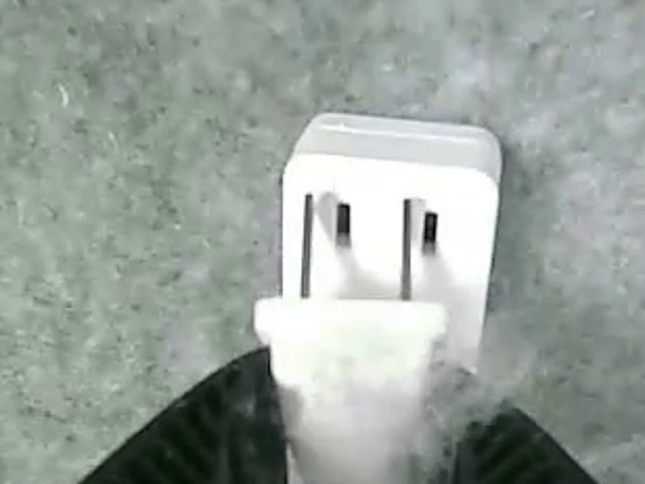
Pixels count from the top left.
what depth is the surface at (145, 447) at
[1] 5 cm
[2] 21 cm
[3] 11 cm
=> 3
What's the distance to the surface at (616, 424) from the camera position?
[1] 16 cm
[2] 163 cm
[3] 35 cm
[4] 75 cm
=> 1
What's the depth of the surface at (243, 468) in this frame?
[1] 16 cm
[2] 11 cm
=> 2
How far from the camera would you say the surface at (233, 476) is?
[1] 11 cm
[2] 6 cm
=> 1
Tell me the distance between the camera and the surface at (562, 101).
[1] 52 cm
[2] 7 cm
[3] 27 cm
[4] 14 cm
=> 4
